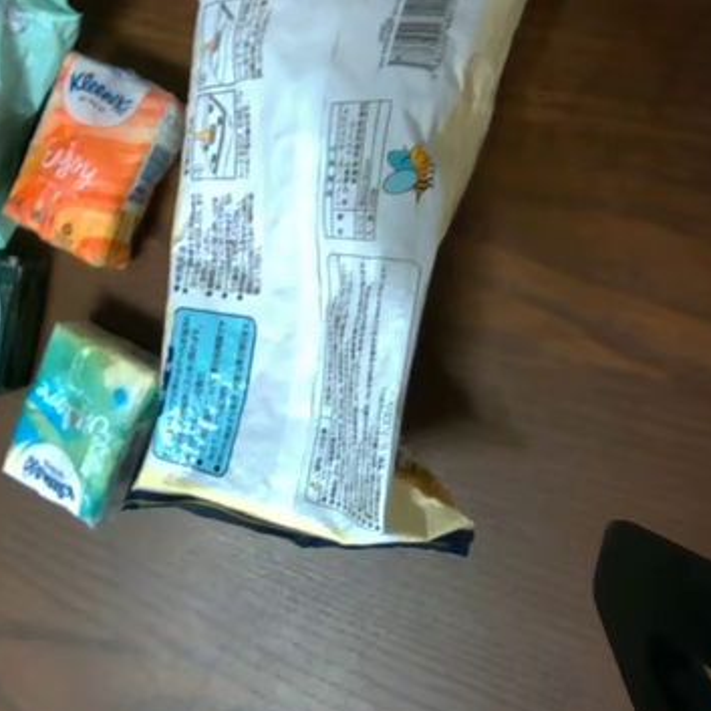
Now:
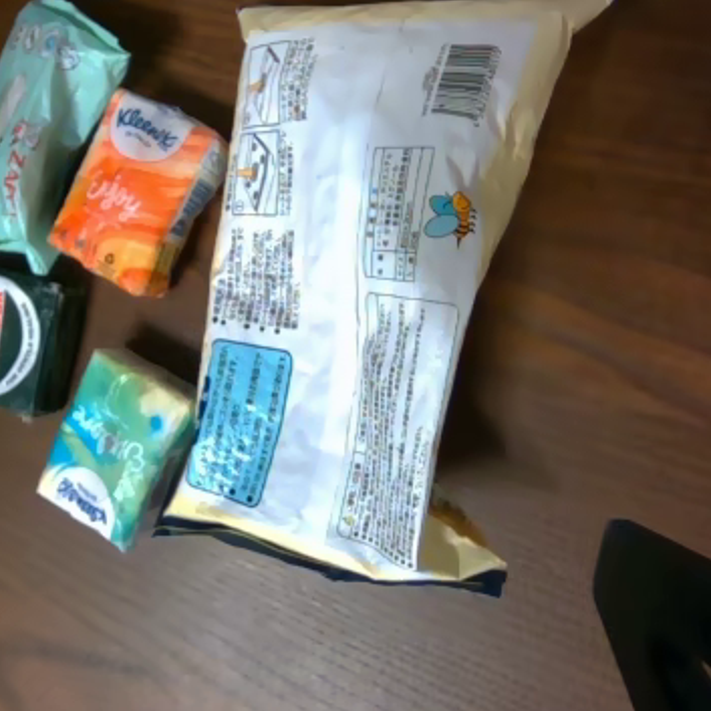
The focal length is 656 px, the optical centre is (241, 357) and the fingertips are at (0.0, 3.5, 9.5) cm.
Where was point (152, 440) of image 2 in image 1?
[117, 413]
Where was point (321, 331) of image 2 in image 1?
[284, 296]
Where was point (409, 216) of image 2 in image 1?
[368, 173]
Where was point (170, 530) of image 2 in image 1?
[138, 504]
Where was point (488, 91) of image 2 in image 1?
[445, 41]
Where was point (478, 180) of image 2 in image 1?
[436, 133]
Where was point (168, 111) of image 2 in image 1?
[122, 74]
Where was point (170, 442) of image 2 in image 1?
[135, 414]
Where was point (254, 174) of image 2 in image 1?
[212, 136]
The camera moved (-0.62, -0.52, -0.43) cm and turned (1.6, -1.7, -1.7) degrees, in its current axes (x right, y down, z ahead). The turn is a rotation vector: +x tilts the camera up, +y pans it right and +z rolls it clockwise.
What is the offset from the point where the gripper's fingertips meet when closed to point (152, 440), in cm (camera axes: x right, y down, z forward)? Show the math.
Same point in image 1: (117, 413)
Lens distortion: small
With the camera's turn undone = (117, 413) rotated by (-1.6, 1.7, 1.7) degrees = (135, 428)
Disparity in x = 135 - 152 = -17 px
Pixels from centre = 135 - 241 = -106 px
Depth = (focal length · move right - pixels from centre · move ahead) / disparity = (656 · (-0.62) - (-106) · (-0.43)) / (-17) = (-406.72 - 45.58) / (-17) = -452.3 / (-17) = 26.6 cm
Right of the camera = (x - centre x) · depth / focal length = (152 - 241) · 26.6 / 656 = -3.6 cm
Down from the camera = (y - centre y) · depth / focal length = (440 - 357) · 26.6 / 656 = 3.4 cm
Offset = (right, down, depth) - fingertips = (-3.6, 3.4, 26.6) - (0.0, 3.5, 9.5) = (-3.6, -0.1, 17.1) cm
Between the fingers? no
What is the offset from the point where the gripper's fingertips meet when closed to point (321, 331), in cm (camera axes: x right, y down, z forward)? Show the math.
Same point in image 1: (284, 296)
Lens distortion: small
With the camera's turn undone = (284, 296) rotated by (-1.6, 1.7, 1.7) degrees = (305, 316)
Disparity in x = 305 - 321 = -16 px
Pixels from centre = 305 - 241 = 64 px
Depth = (focal length · move right - pixels from centre · move ahead) / disparity = (656 · (-0.62) - 64 · (-0.43)) / (-16) = (-406.72 - (-27.52)) / (-16) = -379.2 / (-16) = 23.7 cm
Right of the camera = (x - centre x) · depth / focal length = (321 - 241) · 23.7 / 656 = 2.9 cm
Down from the camera = (y - centre y) · depth / focal length = (331 - 357) · 23.7 / 656 = -0.9 cm
Offset = (right, down, depth) - fingertips = (2.9, -0.9, 23.7) - (0.0, 3.5, 9.5) = (2.9, -4.4, 14.2) cm
Between the fingers? no
